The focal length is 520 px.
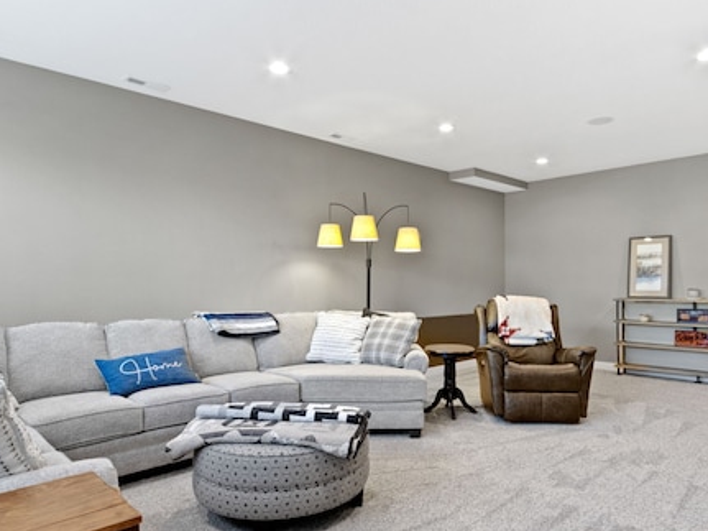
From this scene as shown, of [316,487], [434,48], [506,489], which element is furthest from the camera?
[434,48]

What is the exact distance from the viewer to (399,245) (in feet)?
17.2

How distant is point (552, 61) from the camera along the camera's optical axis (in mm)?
3342

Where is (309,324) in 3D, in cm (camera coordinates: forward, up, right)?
(450, -51, -37)

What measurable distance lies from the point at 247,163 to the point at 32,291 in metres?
1.96

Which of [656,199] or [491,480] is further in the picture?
[656,199]

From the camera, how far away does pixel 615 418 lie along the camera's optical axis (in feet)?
13.5

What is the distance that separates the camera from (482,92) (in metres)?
3.94

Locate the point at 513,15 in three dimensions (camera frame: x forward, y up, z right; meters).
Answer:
(2.80, 1.34, 0.86)

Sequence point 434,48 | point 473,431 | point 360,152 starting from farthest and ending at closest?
point 360,152 > point 473,431 > point 434,48

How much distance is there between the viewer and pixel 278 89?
3994 millimetres

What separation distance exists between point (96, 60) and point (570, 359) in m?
4.16

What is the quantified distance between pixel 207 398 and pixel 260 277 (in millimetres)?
1718

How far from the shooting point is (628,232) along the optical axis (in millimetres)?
6237

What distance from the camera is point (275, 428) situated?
2.50m

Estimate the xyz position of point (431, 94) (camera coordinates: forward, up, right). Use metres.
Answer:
(4.00, 1.30, 0.60)

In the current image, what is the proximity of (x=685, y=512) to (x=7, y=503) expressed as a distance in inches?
108

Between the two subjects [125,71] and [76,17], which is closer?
[76,17]

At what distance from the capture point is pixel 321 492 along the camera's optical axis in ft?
7.57

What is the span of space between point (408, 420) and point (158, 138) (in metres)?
2.90

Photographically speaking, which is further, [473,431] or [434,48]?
[473,431]

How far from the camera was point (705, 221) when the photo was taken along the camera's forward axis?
561cm

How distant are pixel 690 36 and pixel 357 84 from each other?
214 cm
